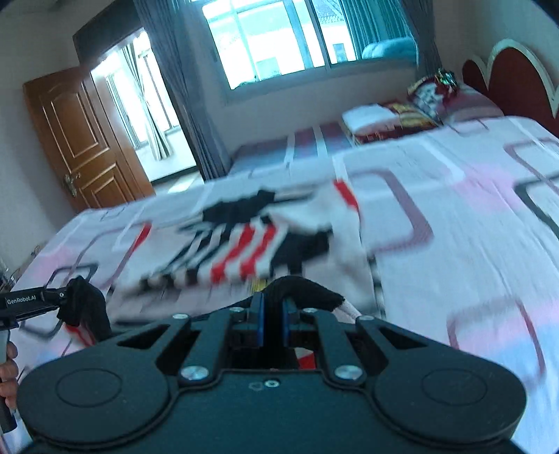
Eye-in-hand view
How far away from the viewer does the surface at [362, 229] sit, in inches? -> 14.5 in.
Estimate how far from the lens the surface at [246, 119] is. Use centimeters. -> 193.0 cm.
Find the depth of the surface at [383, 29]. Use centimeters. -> 228.3 cm.
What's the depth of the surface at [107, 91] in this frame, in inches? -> 75.3 in.
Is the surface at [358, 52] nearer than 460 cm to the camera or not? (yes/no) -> Yes.
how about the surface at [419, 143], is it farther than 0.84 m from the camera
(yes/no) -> No.
